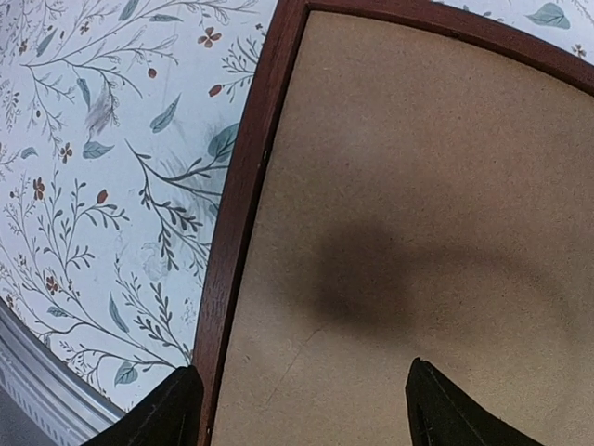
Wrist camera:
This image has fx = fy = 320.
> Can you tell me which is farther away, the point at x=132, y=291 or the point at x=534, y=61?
point at x=132, y=291
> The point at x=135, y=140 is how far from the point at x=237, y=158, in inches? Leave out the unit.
3.0
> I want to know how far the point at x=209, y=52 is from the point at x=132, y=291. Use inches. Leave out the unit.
5.9
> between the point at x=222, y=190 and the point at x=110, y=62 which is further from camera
point at x=110, y=62
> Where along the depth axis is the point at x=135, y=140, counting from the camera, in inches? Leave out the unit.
6.7
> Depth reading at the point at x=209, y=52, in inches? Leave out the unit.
6.2
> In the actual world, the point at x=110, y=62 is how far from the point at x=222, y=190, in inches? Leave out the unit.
5.4
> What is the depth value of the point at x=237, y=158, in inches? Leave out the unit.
5.6
